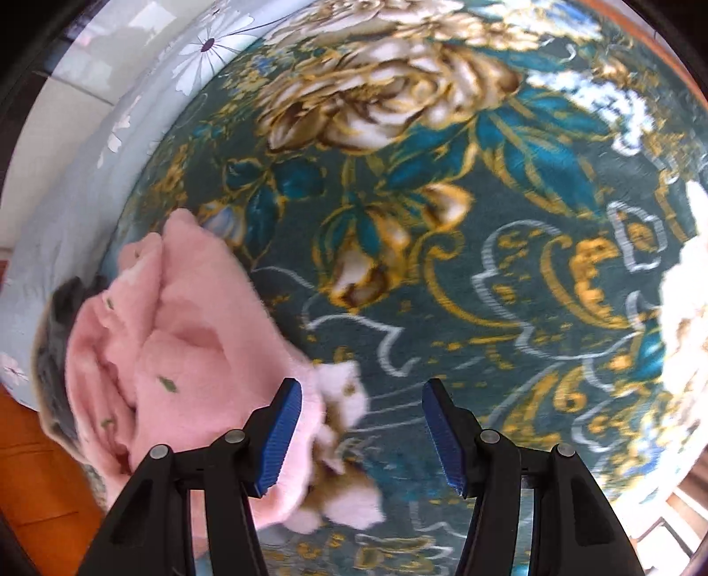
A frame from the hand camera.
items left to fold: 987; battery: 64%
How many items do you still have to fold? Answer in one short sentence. There are 987 items left to fold.
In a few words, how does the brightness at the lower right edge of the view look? Very bright and washed out
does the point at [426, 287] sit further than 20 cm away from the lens nope
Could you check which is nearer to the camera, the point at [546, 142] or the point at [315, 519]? the point at [546, 142]
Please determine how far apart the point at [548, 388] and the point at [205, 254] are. 24.3 cm
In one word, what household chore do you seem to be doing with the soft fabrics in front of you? Folding
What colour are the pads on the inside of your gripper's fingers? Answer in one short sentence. The pads are blue.
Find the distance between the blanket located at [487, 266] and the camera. 13.7 cm
